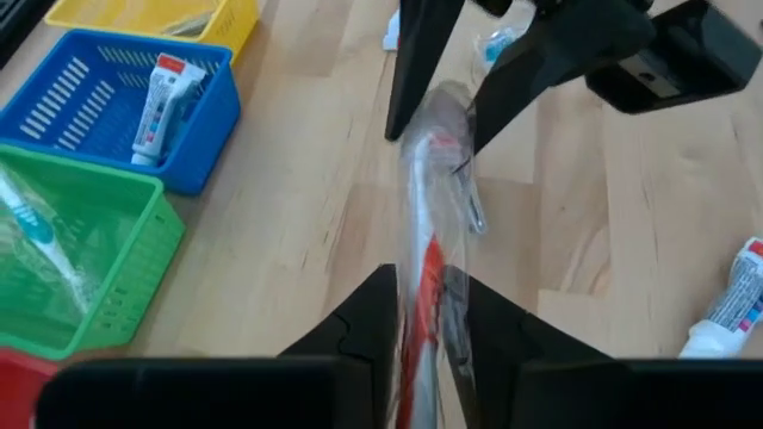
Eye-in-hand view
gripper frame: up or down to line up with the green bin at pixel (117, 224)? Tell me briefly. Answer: The gripper should go down.
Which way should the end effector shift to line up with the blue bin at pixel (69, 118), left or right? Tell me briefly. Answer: The blue bin at pixel (69, 118)? left.
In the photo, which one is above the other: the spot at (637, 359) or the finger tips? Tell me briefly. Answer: The finger tips appear above the spot at (637, 359) in the photo.
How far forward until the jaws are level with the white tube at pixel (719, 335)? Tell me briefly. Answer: I'd say 8.1 centimeters.
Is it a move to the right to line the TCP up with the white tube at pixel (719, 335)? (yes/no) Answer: Yes
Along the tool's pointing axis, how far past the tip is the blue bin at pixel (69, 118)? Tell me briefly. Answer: Roughly 23.3 centimeters ahead of the tips.
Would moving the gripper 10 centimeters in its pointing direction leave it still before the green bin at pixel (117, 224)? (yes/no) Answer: Yes
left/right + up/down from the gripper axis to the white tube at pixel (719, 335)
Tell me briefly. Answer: Shift 17.5 centimeters right and 7.8 centimeters down.
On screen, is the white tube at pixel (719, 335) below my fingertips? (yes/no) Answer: Yes.
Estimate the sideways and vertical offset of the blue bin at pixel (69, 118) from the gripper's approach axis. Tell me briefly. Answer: Shift 27.6 centimeters left and 2.4 centimeters up.
